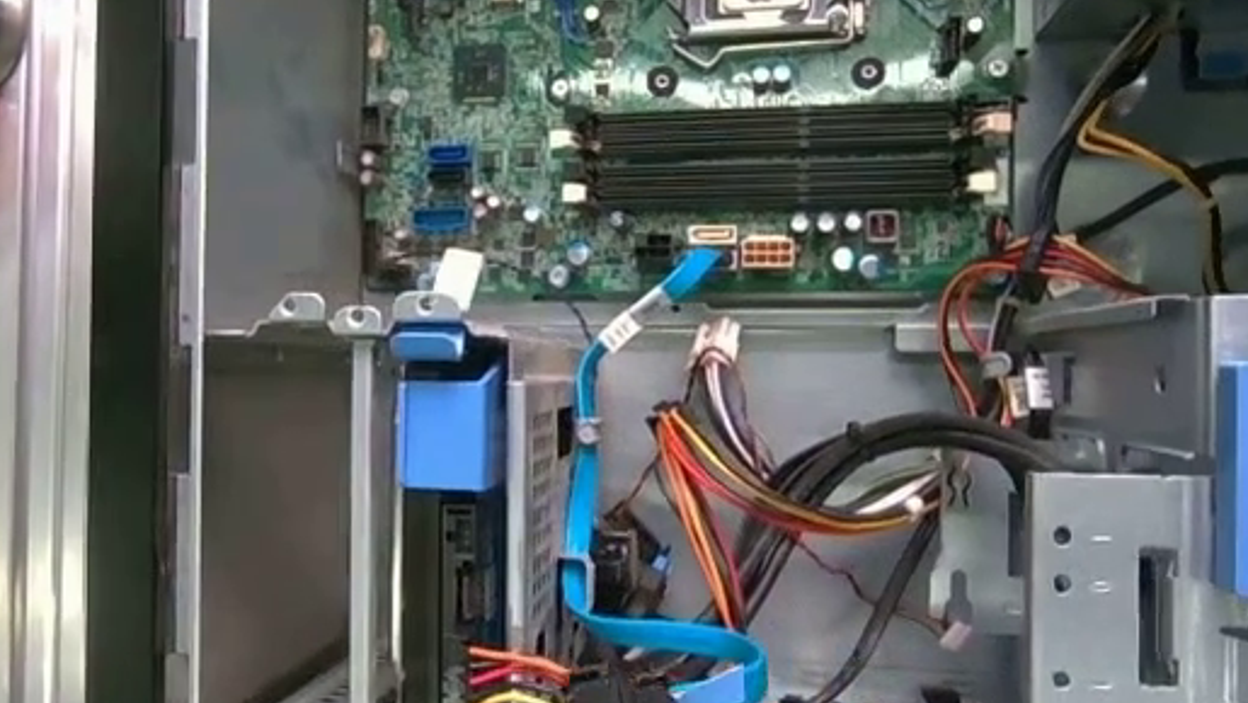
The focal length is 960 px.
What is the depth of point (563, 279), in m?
0.372
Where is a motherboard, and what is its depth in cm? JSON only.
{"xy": [691, 1], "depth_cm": 36.0}
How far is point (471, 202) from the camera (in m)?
0.380
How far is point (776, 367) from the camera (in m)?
0.366
